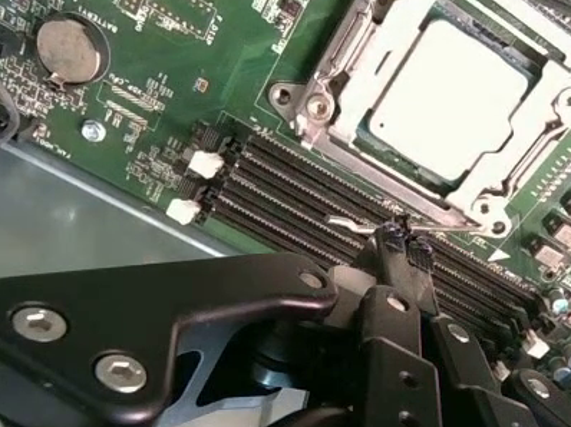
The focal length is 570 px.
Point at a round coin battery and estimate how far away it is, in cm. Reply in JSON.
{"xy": [71, 45], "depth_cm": 18.0}
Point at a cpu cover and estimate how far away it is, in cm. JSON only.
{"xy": [340, 92], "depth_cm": 18.8}
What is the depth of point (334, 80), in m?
0.186
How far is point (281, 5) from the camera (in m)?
0.178
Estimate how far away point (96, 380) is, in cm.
7.0
